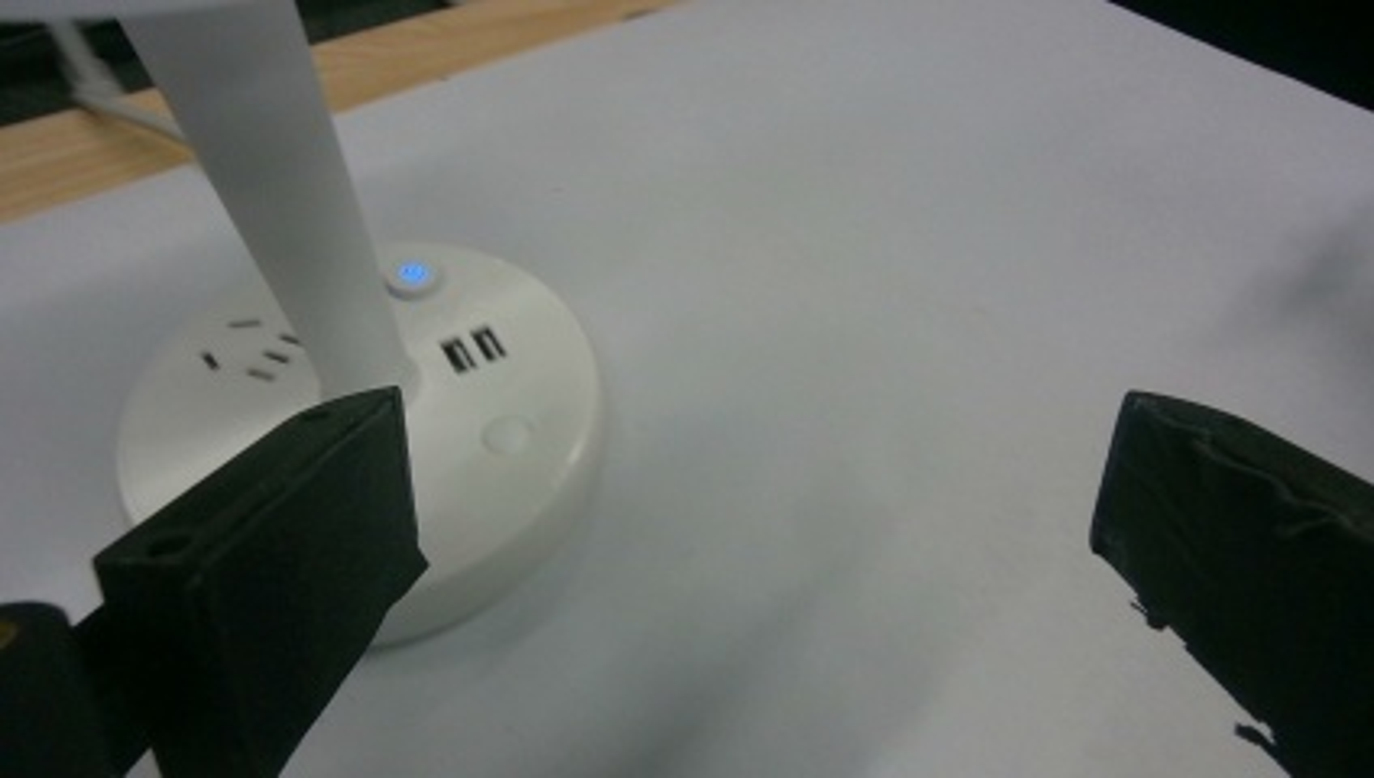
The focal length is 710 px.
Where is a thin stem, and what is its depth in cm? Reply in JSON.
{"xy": [283, 196], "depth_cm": 12.0}
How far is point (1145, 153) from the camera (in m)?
0.344
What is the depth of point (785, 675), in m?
0.173
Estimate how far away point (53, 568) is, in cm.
17.1
